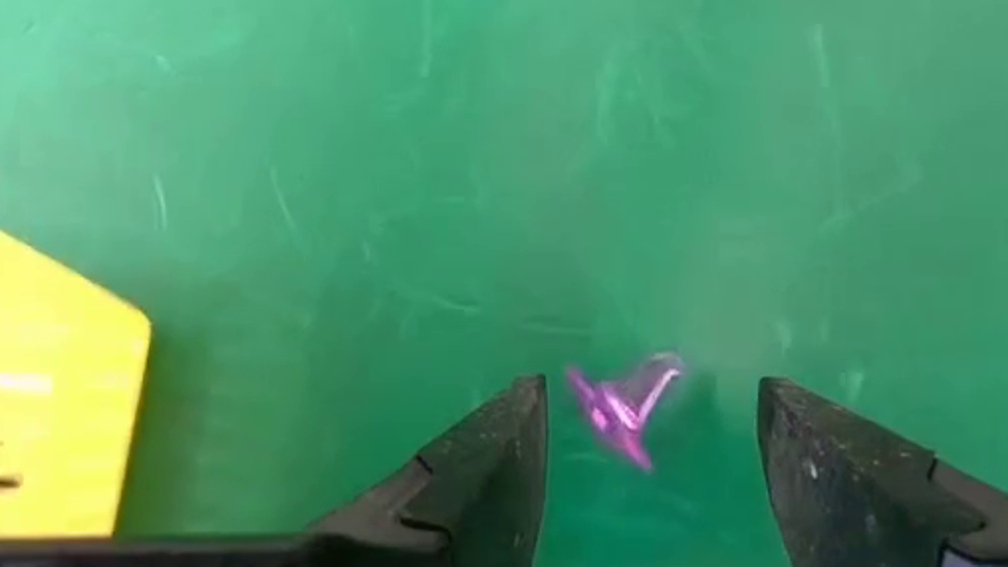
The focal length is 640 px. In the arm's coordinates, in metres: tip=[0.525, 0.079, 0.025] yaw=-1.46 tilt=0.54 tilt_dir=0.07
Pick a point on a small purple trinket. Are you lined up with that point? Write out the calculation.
Small purple trinket: at (616, 401)
Spot straight below the gripper: (644, 405)
Error right in the picture ≈ -0.006 m
Error up in the picture ≈ 0.001 m
Picture right, in the arm's axes = (cos(yaw), sin(yaw)) = (cos(-1.46), sin(-1.46)) = (0.111, -0.994)
Picture up, in the arm's axes = (-sin(yaw), cos(yaw)) = (0.994, 0.111)
Move = error right × picture right + error up × picture up = -0.006 × (0.111, -0.994) + 0.001 × (0.994, 0.111) = (0.000, 0.006) m
Goal = tip + move = (0.525, 0.079) + (0.000, 0.006) = (0.525, 0.085) m
Length of the move = √(0.000² + 0.006²) = 0.006 m
Lined up (within 0.02 m)? 0.006 < 0.02, so yes
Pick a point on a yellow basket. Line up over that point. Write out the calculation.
Yellow basket: at (50, 336)
Spot straight below the gripper: (644, 405)
Error right in the picture ≈ -0.093 m
Error up in the picture ≈ 0.009 m
Picture right, in the arm's axes = (cos(yaw), sin(yaw)) = (cos(-1.46), sin(-1.46)) = (0.111, -0.994)
Picture up, in the arm's axes = (-sin(yaw), cos(yaw)) = (0.994, 0.111)
Move = error right × picture right + error up × picture up = -0.093 × (0.111, -0.994) + 0.009 × (0.994, 0.111) = (-0.001, 0.093) m
Goal = tip + move = (0.525, 0.079) + (-0.001, 0.093) = (0.524, 0.172) m
Length of the move = √((-0.001)² + 0.093²) = 0.093 m
Lined up already (within 0.02 m)? 0.093 ≥ 0.02, so no
